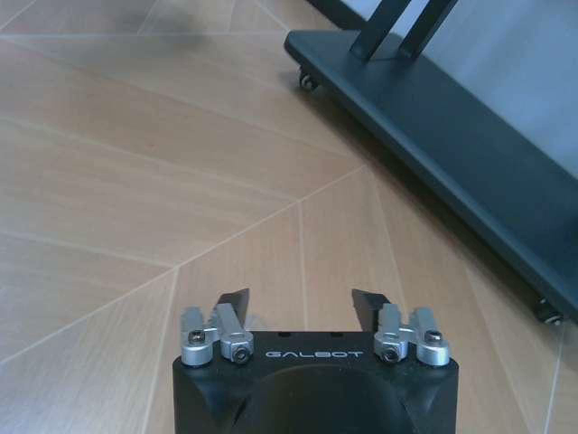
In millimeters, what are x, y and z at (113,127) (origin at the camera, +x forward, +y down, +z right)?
(417, -111, -205)

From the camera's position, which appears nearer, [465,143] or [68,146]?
[68,146]

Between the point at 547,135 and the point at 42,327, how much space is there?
38.00 inches

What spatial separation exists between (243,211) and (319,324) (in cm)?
15.5

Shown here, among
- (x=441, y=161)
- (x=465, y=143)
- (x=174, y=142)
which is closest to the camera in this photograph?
(x=174, y=142)

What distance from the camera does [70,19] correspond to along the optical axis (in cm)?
51.3

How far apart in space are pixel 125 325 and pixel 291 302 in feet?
0.524

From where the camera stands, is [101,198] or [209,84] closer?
[101,198]

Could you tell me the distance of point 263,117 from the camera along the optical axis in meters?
0.558

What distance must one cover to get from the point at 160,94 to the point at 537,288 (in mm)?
575

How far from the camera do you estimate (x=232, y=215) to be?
409mm

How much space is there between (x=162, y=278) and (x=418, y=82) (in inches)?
24.65

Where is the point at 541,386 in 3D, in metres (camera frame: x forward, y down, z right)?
(0.444, 0.211, 0.324)

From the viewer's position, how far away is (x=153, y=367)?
27.9cm

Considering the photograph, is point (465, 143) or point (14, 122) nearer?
point (14, 122)

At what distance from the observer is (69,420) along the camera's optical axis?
238mm

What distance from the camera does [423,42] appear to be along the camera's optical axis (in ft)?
2.543

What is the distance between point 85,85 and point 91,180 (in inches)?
6.34

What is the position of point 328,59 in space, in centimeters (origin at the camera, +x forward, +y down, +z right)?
(59.9, -27.4, 7.3)

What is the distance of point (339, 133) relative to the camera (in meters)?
0.625

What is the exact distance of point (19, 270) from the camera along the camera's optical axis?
11.09 inches

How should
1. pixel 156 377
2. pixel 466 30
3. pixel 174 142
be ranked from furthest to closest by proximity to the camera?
pixel 466 30 > pixel 174 142 > pixel 156 377

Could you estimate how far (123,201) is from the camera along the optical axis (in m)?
0.360
